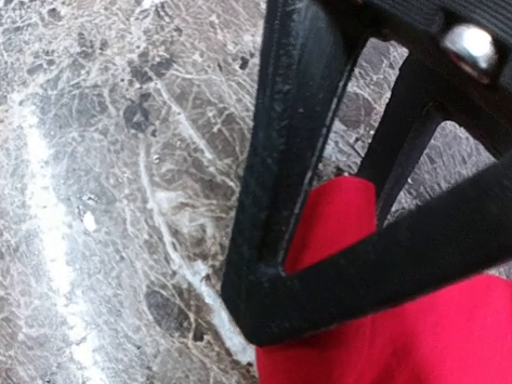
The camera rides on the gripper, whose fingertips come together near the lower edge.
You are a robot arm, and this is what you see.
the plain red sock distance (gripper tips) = 6 cm
